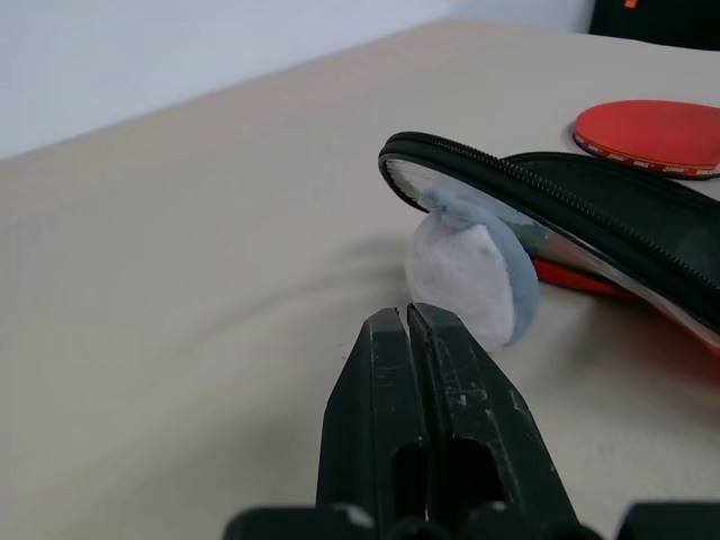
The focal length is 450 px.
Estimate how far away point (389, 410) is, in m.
0.063
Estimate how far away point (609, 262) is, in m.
0.123
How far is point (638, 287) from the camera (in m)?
0.129
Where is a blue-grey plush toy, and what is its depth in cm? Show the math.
Pixel: (468, 267)
Edges: (415, 231), (535, 313)
Apparent size = √((535 - 415)² + (313 - 231)²) = 145 px
Actual size ≈ 5.7 cm
Depth = focal length · actual size / apparent size = 450 · 5.7 / 145 = 17.7 cm
